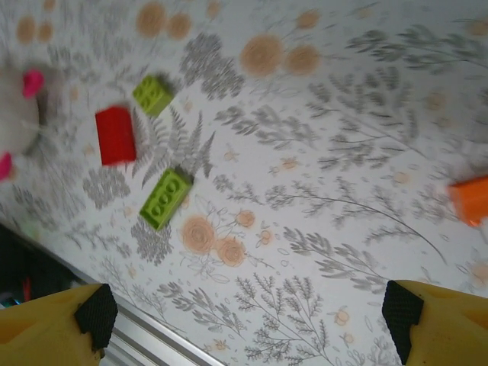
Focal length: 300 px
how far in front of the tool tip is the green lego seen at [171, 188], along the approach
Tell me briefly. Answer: Approximately 21.8 cm.
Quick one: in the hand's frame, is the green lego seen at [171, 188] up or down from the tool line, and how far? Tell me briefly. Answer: Go 6.9 cm down.
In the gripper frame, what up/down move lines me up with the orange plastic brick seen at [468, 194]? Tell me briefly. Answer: You'd move 2.5 cm down.
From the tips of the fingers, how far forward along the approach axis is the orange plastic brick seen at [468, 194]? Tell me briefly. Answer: 11.5 cm or so.
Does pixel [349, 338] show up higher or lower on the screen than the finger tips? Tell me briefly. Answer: Pixel [349, 338] is lower in the 2D image.
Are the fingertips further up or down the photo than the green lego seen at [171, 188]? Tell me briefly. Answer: The fingertips are further down in the photo.
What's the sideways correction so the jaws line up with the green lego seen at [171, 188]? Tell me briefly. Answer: 7.9 cm left.
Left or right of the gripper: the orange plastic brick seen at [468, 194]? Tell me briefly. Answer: Should be right.
